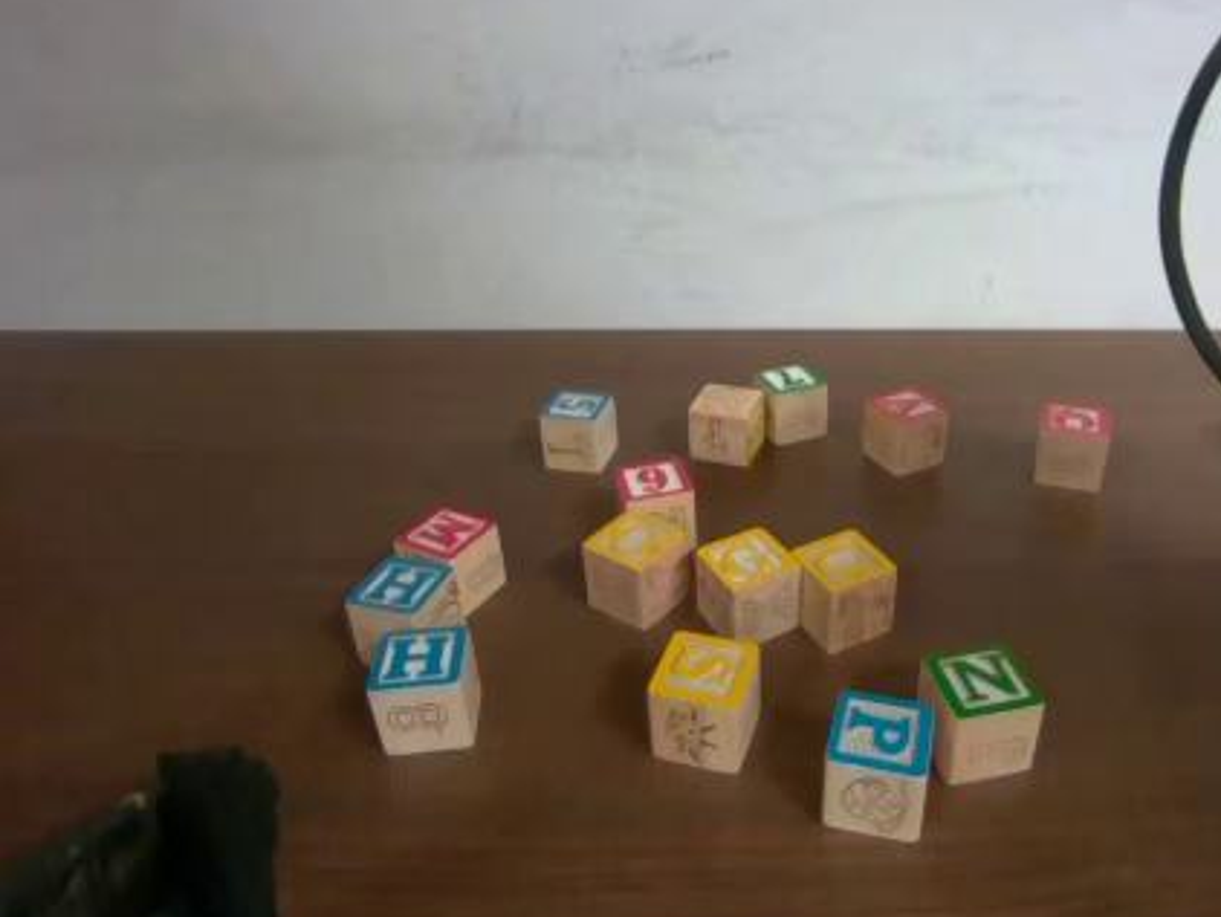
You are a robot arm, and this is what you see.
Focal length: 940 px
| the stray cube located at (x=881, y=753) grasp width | 28 millimetres. |
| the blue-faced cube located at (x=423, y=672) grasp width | 34 millimetres. |
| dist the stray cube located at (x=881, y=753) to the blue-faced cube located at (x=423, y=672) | 148 millimetres. |
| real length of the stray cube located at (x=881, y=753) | 41 millimetres. |
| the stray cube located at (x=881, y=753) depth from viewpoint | 277 millimetres. |
